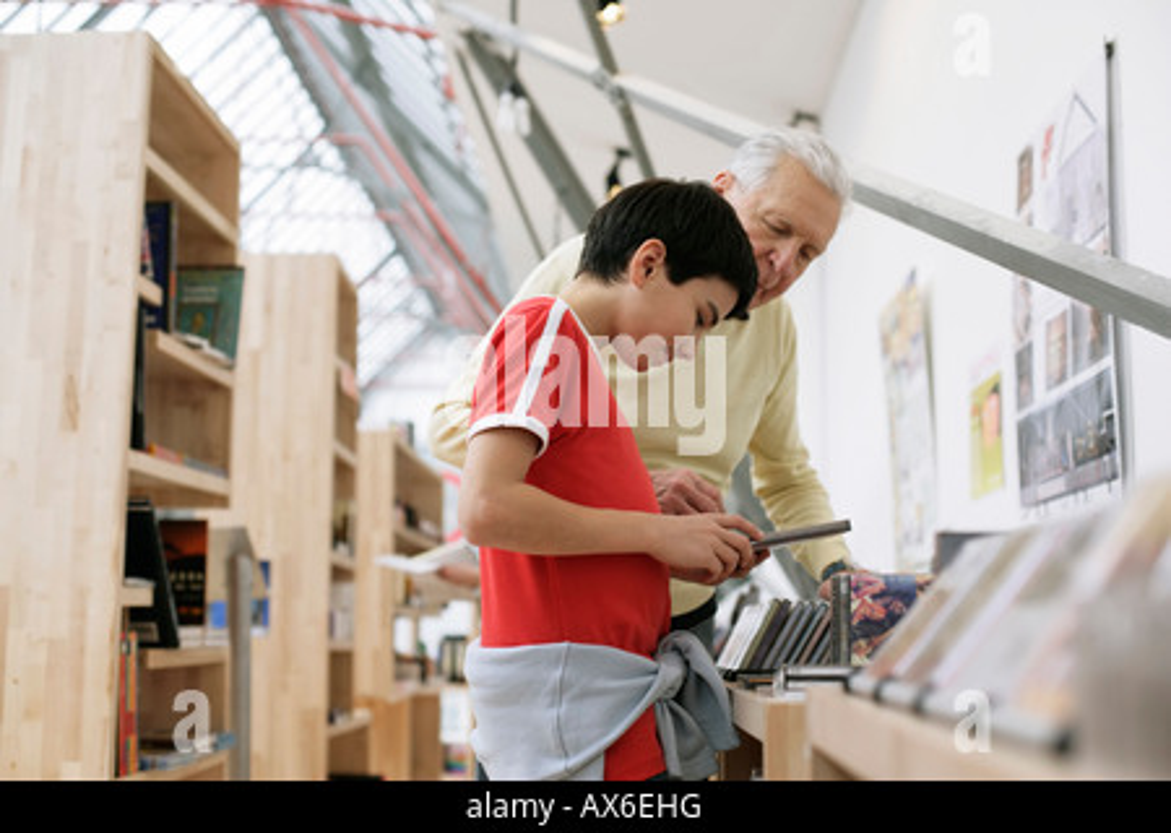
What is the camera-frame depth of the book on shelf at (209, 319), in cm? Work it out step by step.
Edges: (230, 265), (230, 361)
Real size across the view ≈ 24.8 cm
Size in the image = 361 − 265 = 96 px
Focal length ≈ 1230 px
Depth = focal length × real size ÷ size in the image = 1230 × 24.8 ÷ 96 = 317.8 cm
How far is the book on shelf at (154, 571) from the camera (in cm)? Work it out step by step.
Edges: (138, 500), (157, 647)
Real size across the view ≈ 32.1 cm
Size in the image = √((157 − 138)² + (647 − 500)²) = 148 px
Depth = focal length × real size ÷ size in the image = 1230 × 32.1 ÷ 148 = 266.8 cm
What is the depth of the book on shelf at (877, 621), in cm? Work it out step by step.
Edges: (822, 587), (928, 587)
Real size across the view ≈ 12.1 cm
Size in the image = 928 − 822 = 106 px
Depth = focal length × real size ÷ size in the image = 1230 × 12.1 ÷ 106 = 140.4 cm
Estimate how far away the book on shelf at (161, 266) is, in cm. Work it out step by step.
Edges: (162, 200), (158, 329)
Real size across the view ≈ 29.7 cm
Size in the image = √((162 − 158)² + (329 − 200)²) = 129 px
Depth = focal length × real size ÷ size in the image = 1230 × 29.7 ÷ 129 = 283.2 cm
